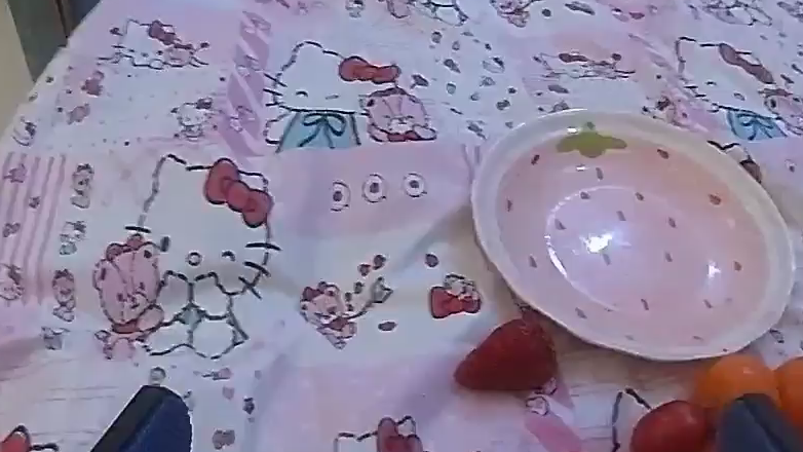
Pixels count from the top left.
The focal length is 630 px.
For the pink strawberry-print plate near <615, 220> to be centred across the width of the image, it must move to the left.
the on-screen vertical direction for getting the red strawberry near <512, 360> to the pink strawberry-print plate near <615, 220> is up
